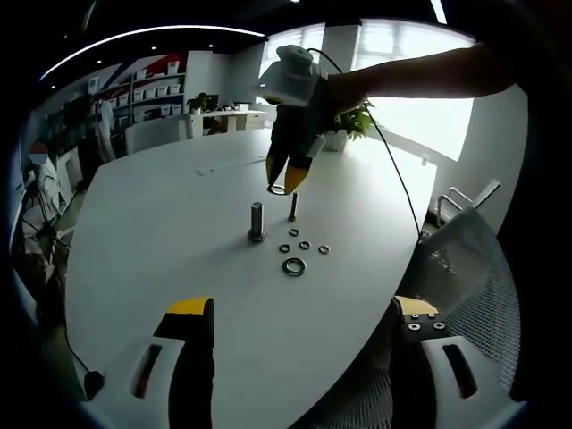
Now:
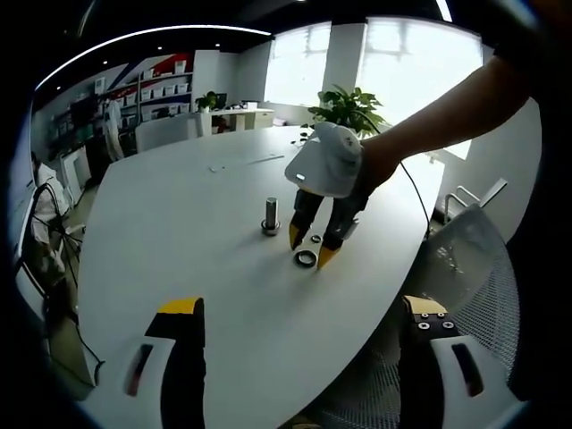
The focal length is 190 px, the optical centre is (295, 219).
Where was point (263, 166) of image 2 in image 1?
[252, 169]
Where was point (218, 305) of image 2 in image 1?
hidden
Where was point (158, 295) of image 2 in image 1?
[144, 302]
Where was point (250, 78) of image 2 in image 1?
[243, 79]
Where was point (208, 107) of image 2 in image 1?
[200, 109]
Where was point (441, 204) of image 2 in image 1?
[434, 206]
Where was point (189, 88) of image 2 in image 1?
[182, 89]
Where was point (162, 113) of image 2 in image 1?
[154, 114]
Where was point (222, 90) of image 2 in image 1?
[214, 92]
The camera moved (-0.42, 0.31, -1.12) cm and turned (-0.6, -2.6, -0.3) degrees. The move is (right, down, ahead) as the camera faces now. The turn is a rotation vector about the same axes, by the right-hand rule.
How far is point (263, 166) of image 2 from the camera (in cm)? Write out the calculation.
In image 1: (252, 169)
Lens distortion: small
Corrected for the turn = (252, 169) rotated by (0.6, 2.6, 0.3) degrees = (261, 167)
Shift in x = 261 − 263 = -2 px, too small to triangulate
Depth by eye ≈ 60.9 cm
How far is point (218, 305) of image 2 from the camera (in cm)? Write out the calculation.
In image 1: hidden, so can't triangulate
Depth by eye ≈ 20.9 cm
